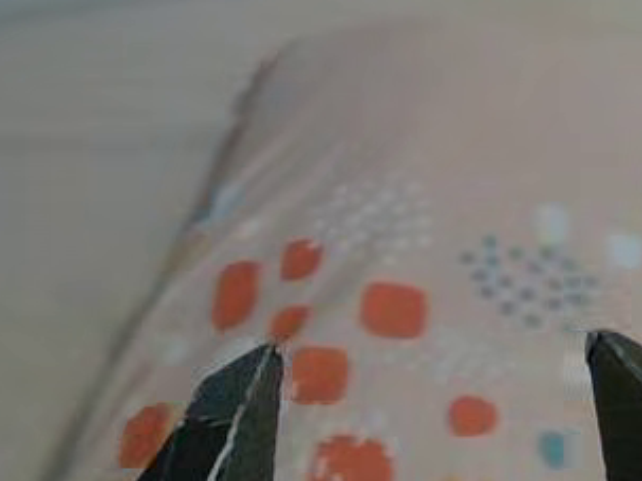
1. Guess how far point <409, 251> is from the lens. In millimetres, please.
388
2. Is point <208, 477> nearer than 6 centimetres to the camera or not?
no
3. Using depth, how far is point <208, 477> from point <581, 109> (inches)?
16.5
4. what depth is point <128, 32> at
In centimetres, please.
79.4
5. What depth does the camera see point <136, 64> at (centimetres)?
76.3
